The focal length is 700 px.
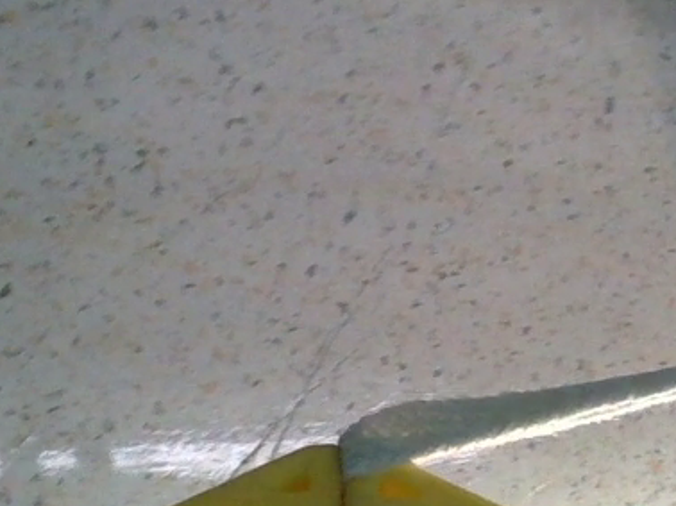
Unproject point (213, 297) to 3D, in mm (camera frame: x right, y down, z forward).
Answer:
(-34, 12, 189)

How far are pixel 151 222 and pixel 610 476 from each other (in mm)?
198

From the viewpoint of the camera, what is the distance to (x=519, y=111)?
0.21 meters

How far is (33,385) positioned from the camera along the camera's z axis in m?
0.18

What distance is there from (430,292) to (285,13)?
0.09 meters

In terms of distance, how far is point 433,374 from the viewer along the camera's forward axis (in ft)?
0.73

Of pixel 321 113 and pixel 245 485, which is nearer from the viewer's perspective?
pixel 245 485

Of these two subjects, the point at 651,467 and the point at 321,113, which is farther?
the point at 651,467

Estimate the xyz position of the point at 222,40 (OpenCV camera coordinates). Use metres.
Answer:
(-0.029, -0.054, 0.173)

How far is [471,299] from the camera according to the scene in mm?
222

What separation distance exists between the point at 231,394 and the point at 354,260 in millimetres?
52

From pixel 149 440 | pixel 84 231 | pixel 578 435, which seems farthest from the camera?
pixel 578 435

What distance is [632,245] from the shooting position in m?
0.24

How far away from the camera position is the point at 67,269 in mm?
173

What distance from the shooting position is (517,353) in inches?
9.22

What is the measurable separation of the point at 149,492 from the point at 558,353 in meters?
0.14

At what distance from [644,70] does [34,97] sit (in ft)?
0.60

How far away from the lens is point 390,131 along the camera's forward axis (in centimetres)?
19.7

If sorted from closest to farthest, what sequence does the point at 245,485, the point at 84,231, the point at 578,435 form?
the point at 245,485 < the point at 84,231 < the point at 578,435

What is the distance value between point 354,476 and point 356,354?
0.13m

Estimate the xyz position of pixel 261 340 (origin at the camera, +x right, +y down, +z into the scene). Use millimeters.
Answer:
(-22, 25, 198)

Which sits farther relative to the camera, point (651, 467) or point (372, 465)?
point (651, 467)

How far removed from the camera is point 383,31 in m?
0.19
